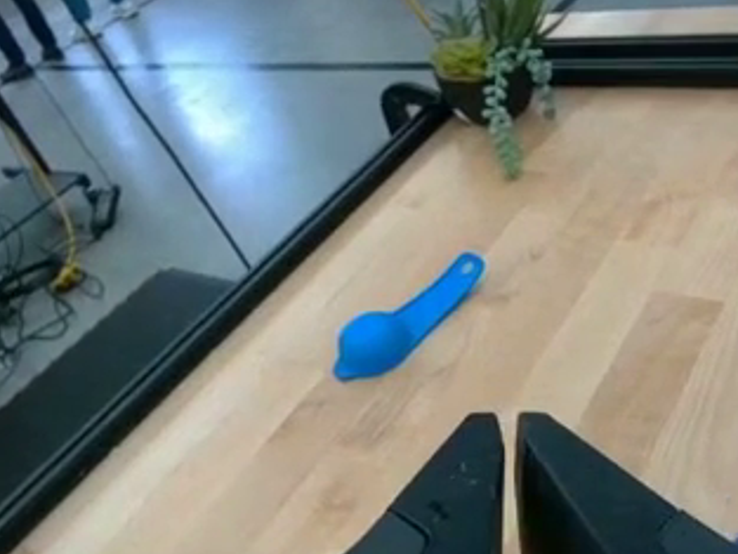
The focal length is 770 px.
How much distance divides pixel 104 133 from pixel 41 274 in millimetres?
1241

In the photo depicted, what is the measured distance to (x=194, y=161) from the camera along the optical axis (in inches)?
124.61

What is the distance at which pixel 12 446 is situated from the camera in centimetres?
195.7

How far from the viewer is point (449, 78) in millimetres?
740

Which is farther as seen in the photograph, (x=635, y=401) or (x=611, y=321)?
(x=611, y=321)

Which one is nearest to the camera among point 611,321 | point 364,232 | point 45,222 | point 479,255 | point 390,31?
point 611,321

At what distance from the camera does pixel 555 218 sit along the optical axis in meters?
0.607

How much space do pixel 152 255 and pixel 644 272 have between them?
2310 mm

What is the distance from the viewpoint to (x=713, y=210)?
1.795 feet

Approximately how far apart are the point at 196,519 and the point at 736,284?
1.230 ft

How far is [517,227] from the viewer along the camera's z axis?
612 millimetres

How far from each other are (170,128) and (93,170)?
1.294 feet

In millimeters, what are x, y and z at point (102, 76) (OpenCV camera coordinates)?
(-1499, -1130, 4558)

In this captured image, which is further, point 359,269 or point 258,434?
point 359,269

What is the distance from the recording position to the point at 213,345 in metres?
0.610

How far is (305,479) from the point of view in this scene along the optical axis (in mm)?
467

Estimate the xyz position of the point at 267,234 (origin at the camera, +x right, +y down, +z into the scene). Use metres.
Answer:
(-0.321, -0.133, 2.526)

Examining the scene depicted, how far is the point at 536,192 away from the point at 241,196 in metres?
2.231

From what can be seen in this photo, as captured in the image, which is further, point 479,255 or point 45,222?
point 45,222

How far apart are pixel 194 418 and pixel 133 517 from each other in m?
0.085

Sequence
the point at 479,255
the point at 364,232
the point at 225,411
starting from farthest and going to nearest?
the point at 364,232, the point at 479,255, the point at 225,411

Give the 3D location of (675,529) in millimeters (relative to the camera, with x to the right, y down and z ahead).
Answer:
(28, 23, 67)

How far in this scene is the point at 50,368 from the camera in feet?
7.287
